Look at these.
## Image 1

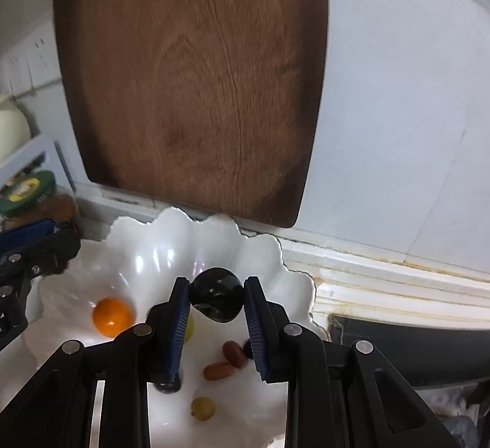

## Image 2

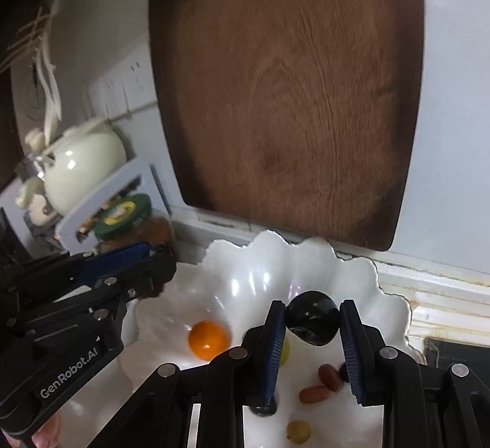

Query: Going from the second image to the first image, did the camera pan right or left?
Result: Right
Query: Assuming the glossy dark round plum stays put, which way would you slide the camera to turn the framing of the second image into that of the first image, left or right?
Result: Right
